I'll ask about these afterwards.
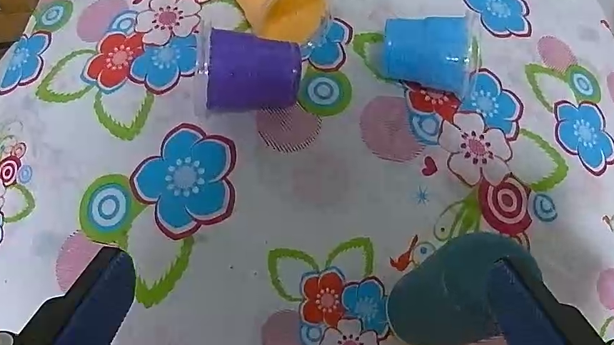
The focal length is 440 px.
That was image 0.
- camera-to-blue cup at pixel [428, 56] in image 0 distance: 35.3 cm
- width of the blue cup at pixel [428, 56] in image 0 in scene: 7.5 cm
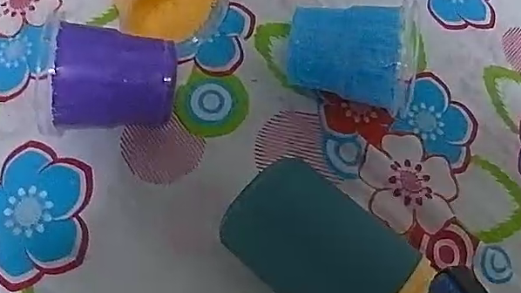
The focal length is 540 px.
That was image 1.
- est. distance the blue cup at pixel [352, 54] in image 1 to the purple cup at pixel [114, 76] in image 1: 14.6 cm
